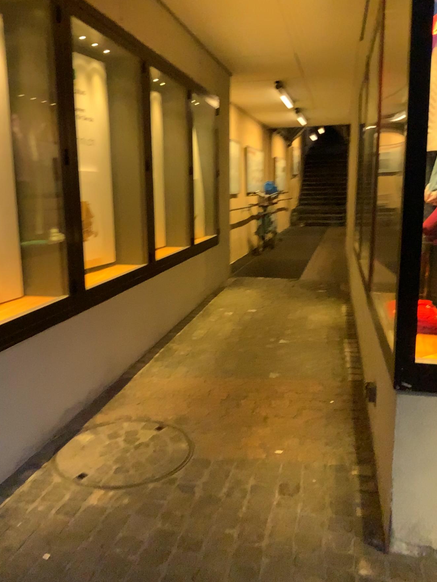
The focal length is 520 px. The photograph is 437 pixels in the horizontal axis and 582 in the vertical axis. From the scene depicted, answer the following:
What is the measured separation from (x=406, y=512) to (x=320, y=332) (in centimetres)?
272

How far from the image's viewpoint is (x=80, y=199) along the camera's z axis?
12.0 ft

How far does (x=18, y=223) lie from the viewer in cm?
274

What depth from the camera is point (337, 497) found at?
2.13 meters

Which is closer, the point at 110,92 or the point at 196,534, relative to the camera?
the point at 196,534

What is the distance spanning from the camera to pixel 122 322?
3.63 m

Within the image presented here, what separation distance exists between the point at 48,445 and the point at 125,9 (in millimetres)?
2773

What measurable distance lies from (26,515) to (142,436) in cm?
75

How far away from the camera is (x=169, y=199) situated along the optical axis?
4722 millimetres

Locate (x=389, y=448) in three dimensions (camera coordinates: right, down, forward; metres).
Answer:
(0.56, 0.52, 1.75)

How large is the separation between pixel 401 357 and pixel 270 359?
219cm

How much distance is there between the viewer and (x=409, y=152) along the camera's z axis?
4.87 feet

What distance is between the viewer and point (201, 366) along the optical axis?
3626mm

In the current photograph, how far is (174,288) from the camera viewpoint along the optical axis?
15.7 ft

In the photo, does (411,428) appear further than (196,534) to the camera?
No

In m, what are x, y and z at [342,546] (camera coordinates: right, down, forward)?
(0.43, 0.89, 1.85)

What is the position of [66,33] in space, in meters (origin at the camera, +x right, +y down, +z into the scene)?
(-0.77, -1.30, 2.60)

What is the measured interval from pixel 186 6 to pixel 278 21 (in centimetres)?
83

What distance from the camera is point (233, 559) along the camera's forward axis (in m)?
1.78

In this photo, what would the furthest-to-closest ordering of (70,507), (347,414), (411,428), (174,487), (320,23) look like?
1. (320,23)
2. (347,414)
3. (174,487)
4. (70,507)
5. (411,428)

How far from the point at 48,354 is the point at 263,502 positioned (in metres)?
1.27

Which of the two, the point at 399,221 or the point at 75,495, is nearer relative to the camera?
the point at 399,221

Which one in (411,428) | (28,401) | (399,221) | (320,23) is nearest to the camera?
(399,221)
